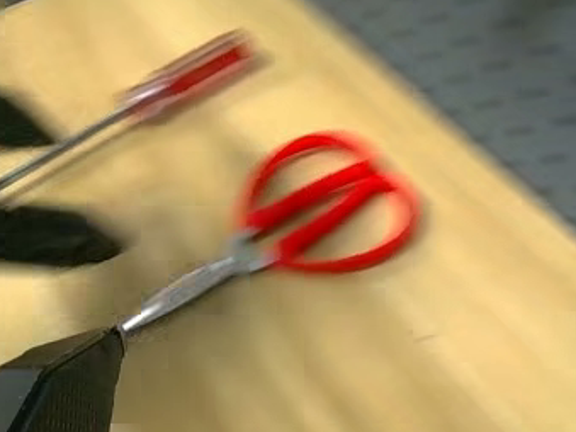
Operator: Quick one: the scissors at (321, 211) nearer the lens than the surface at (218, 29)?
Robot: yes
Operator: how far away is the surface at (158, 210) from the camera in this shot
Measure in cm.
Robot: 36 centimeters
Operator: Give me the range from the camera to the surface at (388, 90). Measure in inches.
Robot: 16 inches
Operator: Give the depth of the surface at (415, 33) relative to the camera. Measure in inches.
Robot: 15 inches
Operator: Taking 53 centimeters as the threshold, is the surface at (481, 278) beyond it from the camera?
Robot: no
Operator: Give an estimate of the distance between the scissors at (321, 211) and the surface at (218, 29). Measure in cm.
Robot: 17 centimeters
